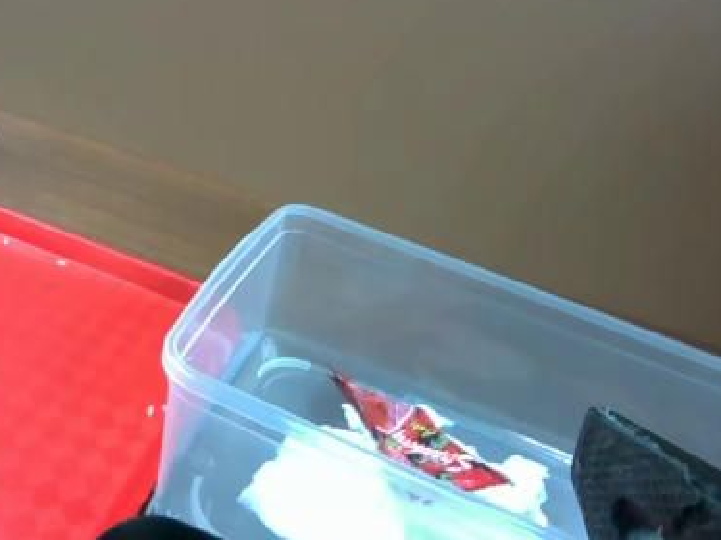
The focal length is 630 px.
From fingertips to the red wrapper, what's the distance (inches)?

9.6 inches

